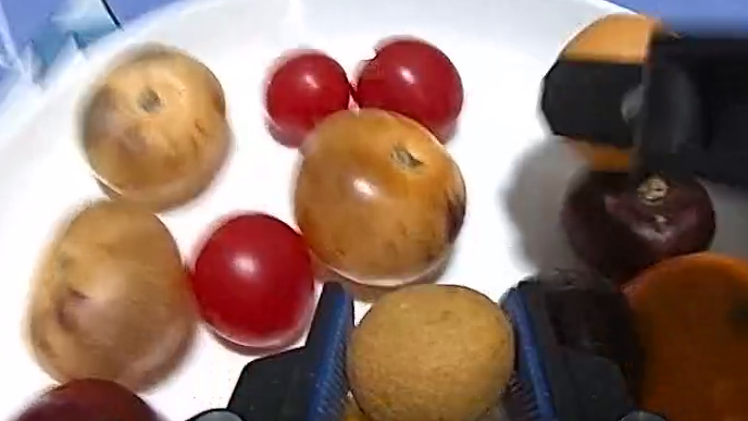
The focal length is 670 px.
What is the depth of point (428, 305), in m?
0.106
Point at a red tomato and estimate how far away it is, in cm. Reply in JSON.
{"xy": [251, 279], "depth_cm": 14.4}
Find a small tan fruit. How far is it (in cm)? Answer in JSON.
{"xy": [428, 360], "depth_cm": 10.0}
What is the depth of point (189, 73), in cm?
18.1
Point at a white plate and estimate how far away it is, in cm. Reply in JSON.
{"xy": [244, 11], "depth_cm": 21.1}
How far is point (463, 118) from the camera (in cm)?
21.6
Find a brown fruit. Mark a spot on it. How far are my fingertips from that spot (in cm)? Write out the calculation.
Where the fingertips would meet: pixel (425, 314), depth ≈ 13.1 cm
Brown fruit: pixel (379, 196), depth ≈ 15.2 cm
Ahead = object depth - fingertip depth = 15.2 - 13.1 = 2.1 cm
Right of the fingertips ≈ -1.0 cm
Down from the fingertips ≈ -2.2 cm
Distance = √(ahead² + right² + down²) = √(2.1² + (-1.0)² + (-2.2)²) = 3.2 cm
